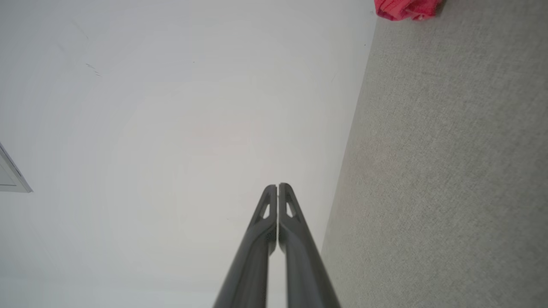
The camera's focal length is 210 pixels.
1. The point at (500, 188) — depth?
125 mm.
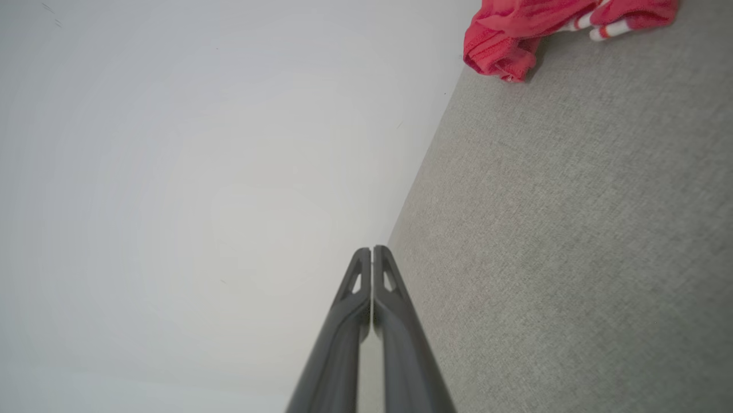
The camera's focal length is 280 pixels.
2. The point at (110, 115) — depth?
419 mm.
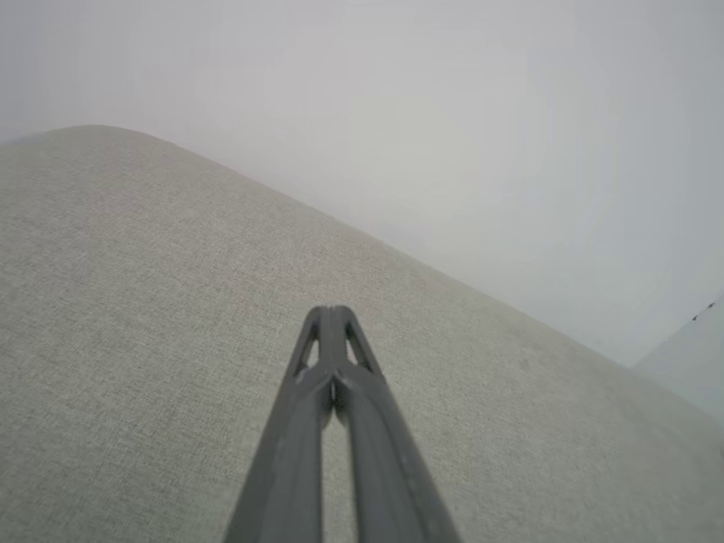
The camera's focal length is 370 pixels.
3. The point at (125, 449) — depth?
165 mm.
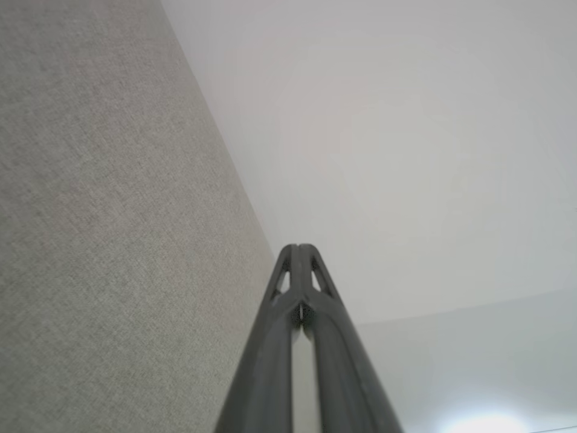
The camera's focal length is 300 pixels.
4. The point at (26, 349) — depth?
135 mm.
